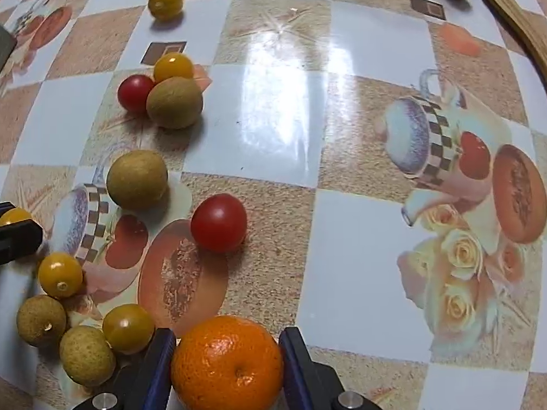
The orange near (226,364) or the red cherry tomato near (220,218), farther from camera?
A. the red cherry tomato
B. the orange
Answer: A
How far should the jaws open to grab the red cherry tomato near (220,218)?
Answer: 0.9 in.
